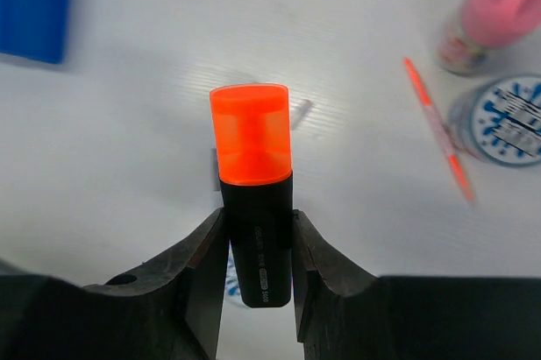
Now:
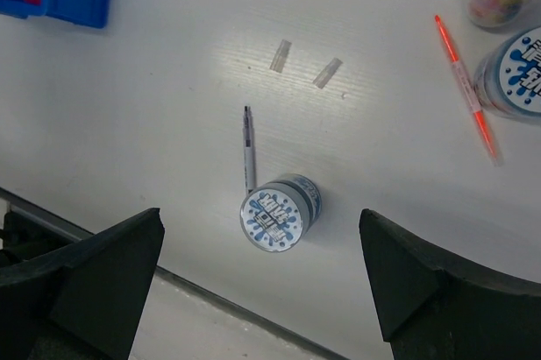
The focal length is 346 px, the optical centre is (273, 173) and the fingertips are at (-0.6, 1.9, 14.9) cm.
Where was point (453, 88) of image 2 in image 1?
[426, 130]
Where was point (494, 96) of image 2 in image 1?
[468, 145]
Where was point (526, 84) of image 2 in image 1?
[500, 135]
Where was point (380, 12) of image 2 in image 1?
[351, 54]
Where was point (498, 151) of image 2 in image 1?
[473, 194]
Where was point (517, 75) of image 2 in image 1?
[490, 126]
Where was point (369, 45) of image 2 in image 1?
[340, 86]
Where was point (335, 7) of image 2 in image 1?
[305, 47]
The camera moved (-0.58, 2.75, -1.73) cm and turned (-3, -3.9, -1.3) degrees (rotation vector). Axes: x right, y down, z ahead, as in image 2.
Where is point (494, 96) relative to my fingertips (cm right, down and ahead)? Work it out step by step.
Same point in image 1: (468, 145)
Lens distortion: small
Without the rotation = (468, 145) rotated by (3, 3.9, 1.3) degrees = (502, 130)
Disparity in y = 130 - 96 = 34 px
Pixels from centre = 130 - 173 = -43 px
Depth = (focal length × move down - pixels from centre × move ahead) / disparity = (346 × 2.75 - (-43) × (-1.73)) / 34 = (951.5 - 74.39) / 34 = 877.11 / 34 = 25.8 cm
Right of the camera ≈ 16.7 cm
Down from the camera ≈ -5.8 cm
From the fingertips = (right, down, depth) - fingertips = (16.7, -5.8, 25.8) - (-0.6, 1.9, 14.9) = (17.3, -7.7, 10.9) cm
Would closing now pinch that exact spot? no
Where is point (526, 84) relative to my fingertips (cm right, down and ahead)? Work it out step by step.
Same point in image 1: (500, 135)
Lens distortion: small
Without the rotation = (500, 135) rotated by (3, 3.9, 1.3) degrees = (538, 120)
Disparity in y = 120 - 84 = 36 px
Pixels from centre = 120 - 173 = -53 px
Depth = (focal length × move down - pixels from centre × move ahead) / disparity = (346 × 2.75 - (-53) × (-1.73)) / 36 = (951.5 - 91.69) / 36 = 859.81 / 36 = 23.9 cm
Right of the camera ≈ 17.8 cm
Down from the camera ≈ -6.3 cm
From the fingertips = (right, down, depth) - fingertips = (17.8, -6.3, 23.9) - (-0.6, 1.9, 14.9) = (18.4, -8.2, 9.0) cm
Would closing now pinch that exact spot? no
